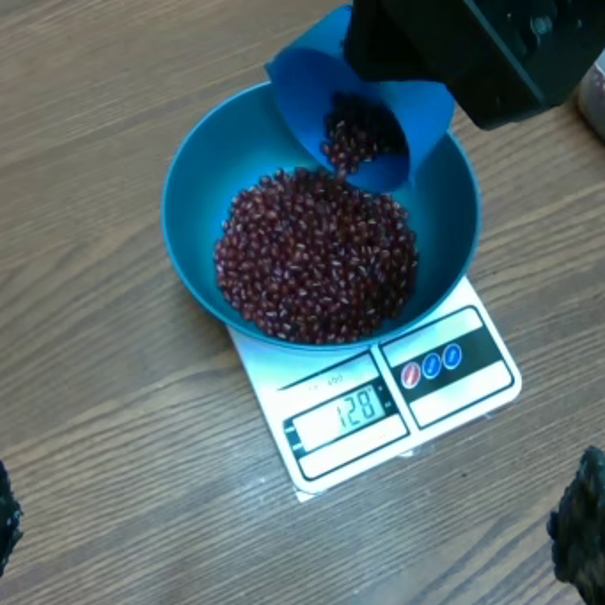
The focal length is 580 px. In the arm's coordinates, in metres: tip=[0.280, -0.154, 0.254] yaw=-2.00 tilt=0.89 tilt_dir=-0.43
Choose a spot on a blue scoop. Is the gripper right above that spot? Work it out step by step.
Blue scoop: pixel (313, 73)
Spot straight below the gripper: (295, 538)
Error right in the picture: about 0.008 m
Error up in the picture: about 0.196 m
Picture right, in the arm's axes = (cos(yaw), sin(yaw)) = (cos(-2.00), sin(-2.00)) = (-0.416, -0.909)
Picture up, in the arm's axes = (-sin(yaw), cos(yaw)) = (0.909, -0.416)
Move = error right * picture right + error up * picture up = 0.008 * (-0.416, -0.909) + 0.196 * (0.909, -0.416) = (0.175, -0.089) m
Target = tip + move = (0.280, -0.154) + (0.175, -0.089) = (0.455, -0.243) m
Distance to move = sqrt(0.175^2 + (-0.089)^2) = 0.196 m
Lined up (within 0.02 m)? 0.196 >= 0.02, so no
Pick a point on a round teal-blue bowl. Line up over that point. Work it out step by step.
Round teal-blue bowl: pixel (242, 144)
Spot straight below the gripper: (295, 538)
Error right in the picture: about -0.034 m
Error up in the picture: about 0.220 m
Picture right, in the arm's axes = (cos(yaw), sin(yaw)) = (cos(-2.00), sin(-2.00)) = (-0.416, -0.909)
Picture up, in the arm's axes = (-sin(yaw), cos(yaw)) = (0.909, -0.416)
Move = error right * picture right + error up * picture up = -0.034 * (-0.416, -0.909) + 0.220 * (0.909, -0.416) = (0.214, -0.061) m
Target = tip + move = (0.280, -0.154) + (0.214, -0.061) = (0.494, -0.215) m
Distance to move = sqrt(0.214^2 + (-0.061)^2) = 0.223 m
Lined up before the move (within 0.02 m)? 0.223 >= 0.02, so no
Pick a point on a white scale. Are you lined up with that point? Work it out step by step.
White scale: pixel (359, 403)
Spot straight below the gripper: (295, 538)
Error right in the picture: about 0.038 m
Error up in the picture: about 0.073 m
Picture right, in the arm's axes = (cos(yaw), sin(yaw)) = (cos(-2.00), sin(-2.00)) = (-0.416, -0.909)
Picture up, in the arm's axes = (-sin(yaw), cos(yaw)) = (0.909, -0.416)
Move = error right * picture right + error up * picture up = 0.038 * (-0.416, -0.909) + 0.073 * (0.909, -0.416) = (0.051, -0.065) m
Target = tip + move = (0.280, -0.154) + (0.051, -0.065) = (0.331, -0.219) m
Distance to move = sqrt(0.051^2 + (-0.065)^2) = 0.083 m
Lined up (within 0.02 m)? 0.083 >= 0.02, so no
